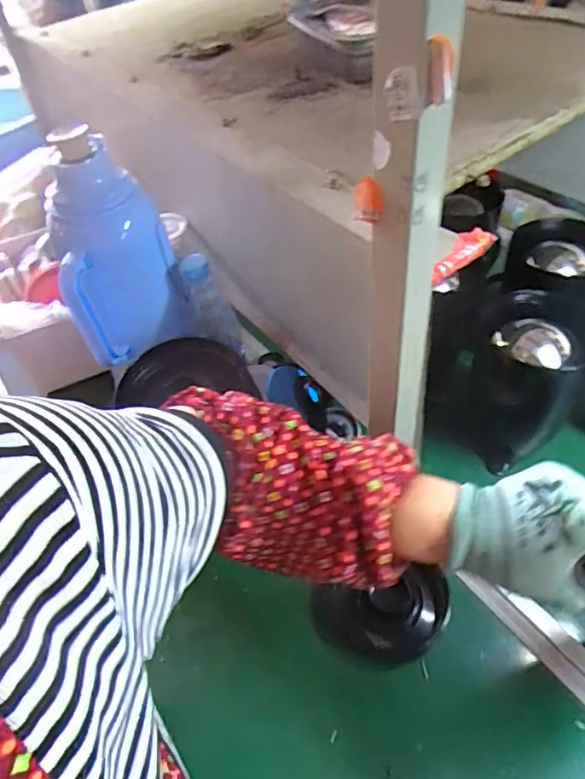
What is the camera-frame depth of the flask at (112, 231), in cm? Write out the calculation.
Opposite edges: (81, 124), (129, 364)
Real span parallel to the image plane ≈ 27.9 cm
Span in the image = √((129 - 81)² + (364 - 124)²) = 245 px
Focal length ≈ 550 px
Depth = focal length × real span / span in the image = 550 × 27.9 / 245 = 62.6 cm
